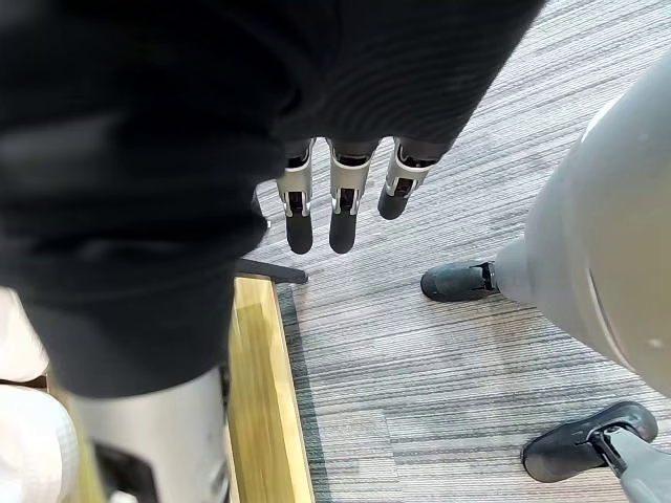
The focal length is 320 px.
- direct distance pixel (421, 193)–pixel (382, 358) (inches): 12.1
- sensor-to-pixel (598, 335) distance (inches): 5.6
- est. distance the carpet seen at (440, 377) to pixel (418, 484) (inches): 7.3
